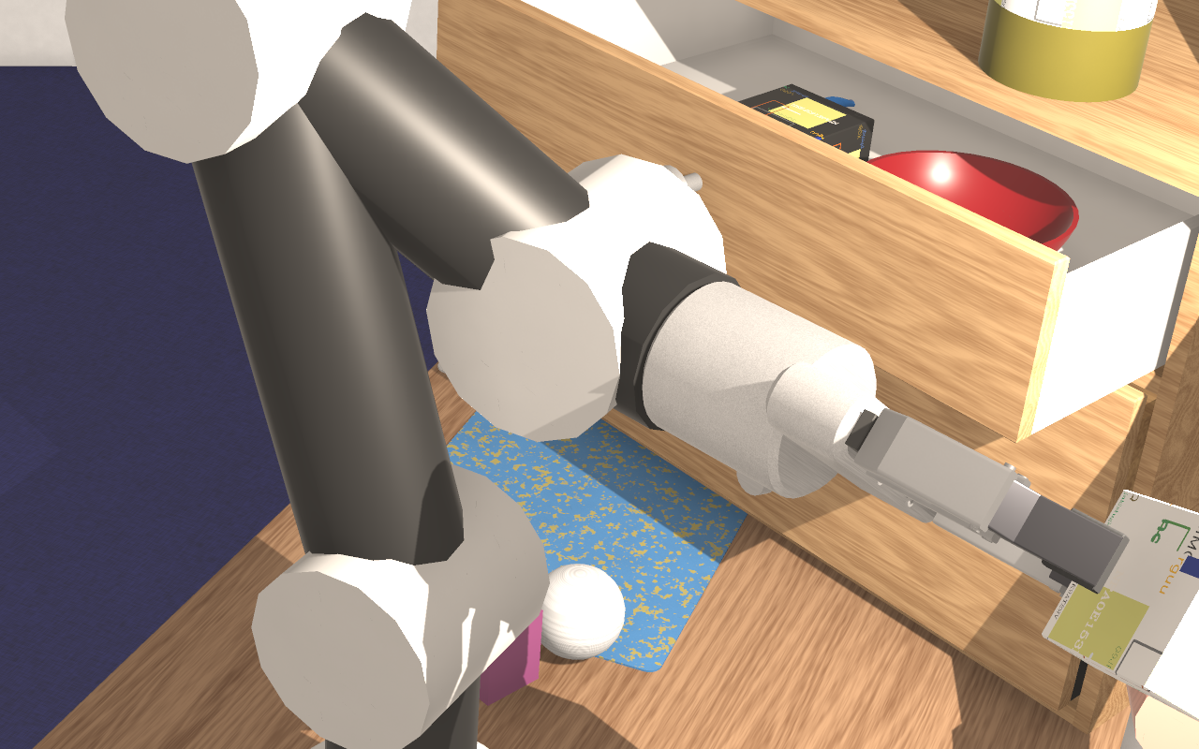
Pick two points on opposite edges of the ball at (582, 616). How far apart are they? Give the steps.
True size ≈ 5.5 cm
Endpoints: (581, 658), (584, 565)
Size in pixels = √((584 - 581)² + (658 - 565)²) = 93 px
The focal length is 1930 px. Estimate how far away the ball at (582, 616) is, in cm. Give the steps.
Depth = focal length · true size / size in pixels = 1930 · 5.5 / 93 = 114.1 cm
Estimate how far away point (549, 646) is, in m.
1.13
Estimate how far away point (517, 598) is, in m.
0.92
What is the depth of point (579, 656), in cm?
113.2
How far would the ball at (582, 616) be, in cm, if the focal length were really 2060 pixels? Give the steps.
Depth = focal length · true size / size in pixels = 2060 · 5.5 / 93 = 121.8 cm
